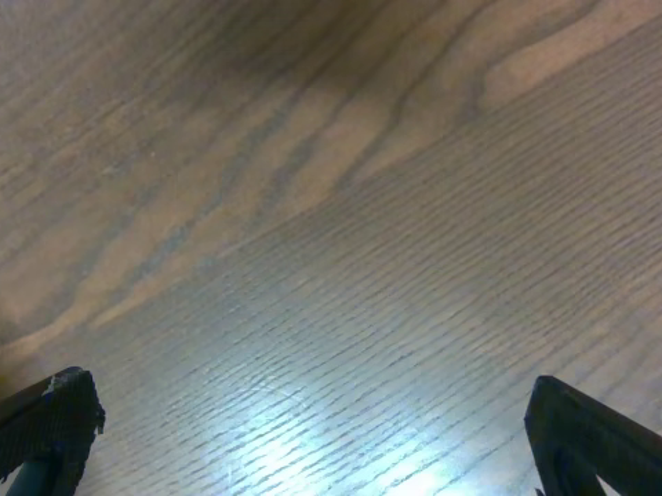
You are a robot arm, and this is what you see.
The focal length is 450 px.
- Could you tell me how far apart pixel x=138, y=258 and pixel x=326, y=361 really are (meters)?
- It comes to 0.107 meters.
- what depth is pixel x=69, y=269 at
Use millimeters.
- It's about 218 millimeters away.
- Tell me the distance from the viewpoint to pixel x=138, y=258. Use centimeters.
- 21.8 centimeters.
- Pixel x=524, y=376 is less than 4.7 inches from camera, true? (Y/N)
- N
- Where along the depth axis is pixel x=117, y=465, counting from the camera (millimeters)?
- It's about 229 millimeters away.
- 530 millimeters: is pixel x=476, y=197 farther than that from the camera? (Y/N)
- N
